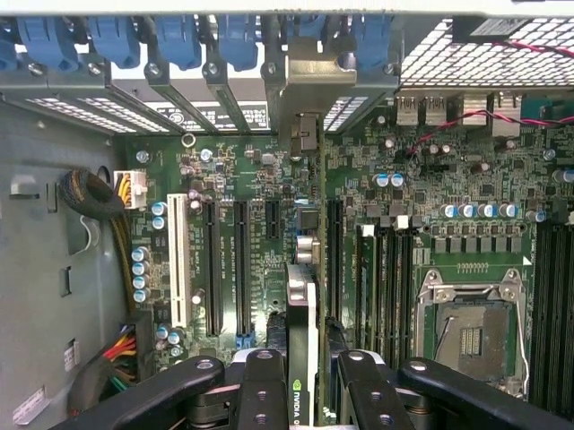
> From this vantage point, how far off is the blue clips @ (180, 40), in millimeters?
Approx. 108 mm.
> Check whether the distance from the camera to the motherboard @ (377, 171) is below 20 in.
Yes.
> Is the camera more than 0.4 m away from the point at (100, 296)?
No.
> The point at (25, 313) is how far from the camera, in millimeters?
Approx. 149 mm.
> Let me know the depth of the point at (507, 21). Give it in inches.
Approx. 3.6 in.
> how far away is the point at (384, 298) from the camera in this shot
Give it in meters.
Approx. 0.239 m.
